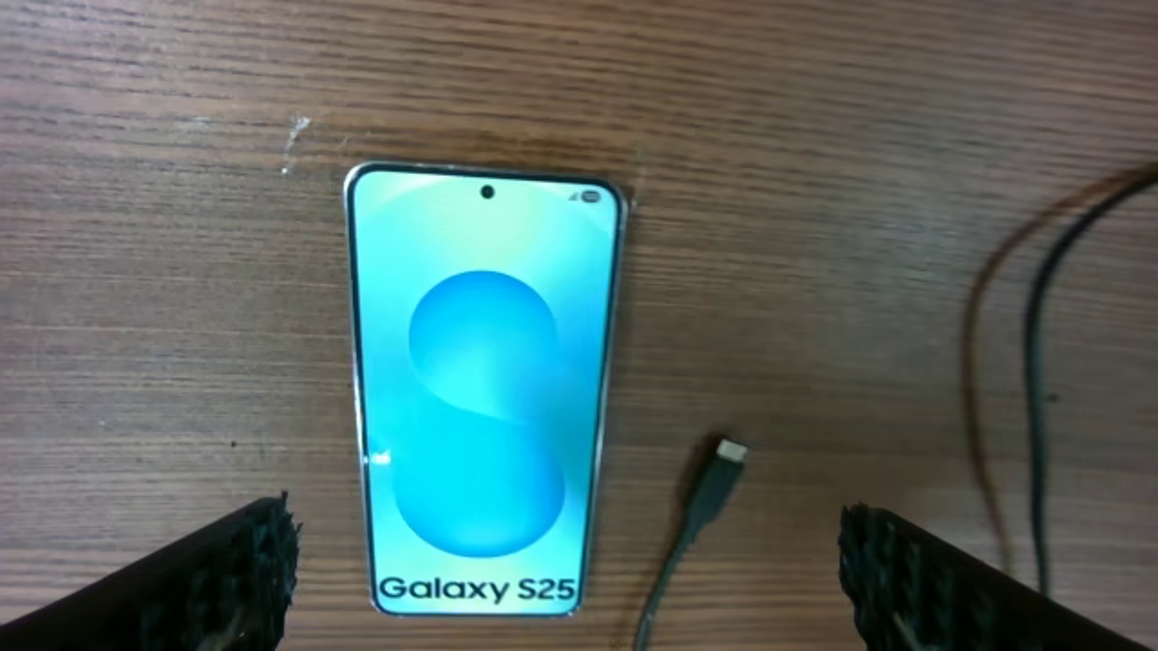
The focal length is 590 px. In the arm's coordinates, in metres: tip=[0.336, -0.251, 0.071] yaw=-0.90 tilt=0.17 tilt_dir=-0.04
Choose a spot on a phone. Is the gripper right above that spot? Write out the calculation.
Phone: at (484, 245)
Going straight down, the gripper lands at: (548, 364)
Error right in the image ≈ -0.015 m
Error up in the image ≈ 0.034 m
Image right, in the arm's axes = (cos(yaw), sin(yaw)) = (cos(-0.90), sin(-0.90)) = (0.622, -0.783)
Image up, in the arm's axes = (-sin(yaw), cos(yaw)) = (0.783, 0.622)
Move = error right × image right + error up × image up = -0.015 × (0.622, -0.783) + 0.034 × (0.783, 0.622) = (0.017, 0.033) m
Goal = tip + move = (0.336, -0.251) + (0.017, 0.033) = (0.353, -0.218) m
Distance to move = √(0.017² + 0.033²) = 0.037 m
Lined up (within 0.02 m)? 0.037 ≥ 0.02, so no
